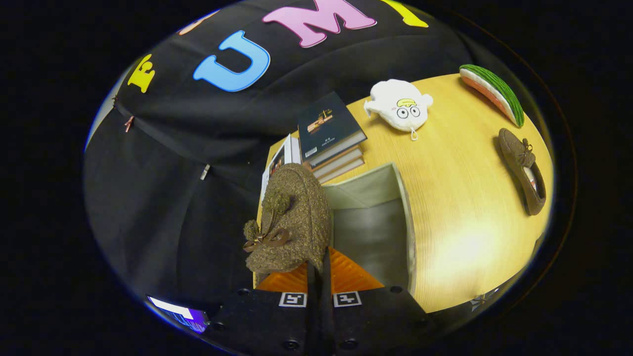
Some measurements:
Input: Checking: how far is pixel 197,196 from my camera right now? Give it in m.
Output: Looks like 0.738 metres.
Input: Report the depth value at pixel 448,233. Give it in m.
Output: 0.236 metres.
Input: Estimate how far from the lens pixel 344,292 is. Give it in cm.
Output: Roughly 6.8 centimetres from the viewpoint.
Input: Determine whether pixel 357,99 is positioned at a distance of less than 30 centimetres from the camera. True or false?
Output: False
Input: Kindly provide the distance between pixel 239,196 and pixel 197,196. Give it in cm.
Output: Straight line: 28.9 centimetres.
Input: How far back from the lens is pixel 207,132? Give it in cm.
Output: It's about 67.9 centimetres away.
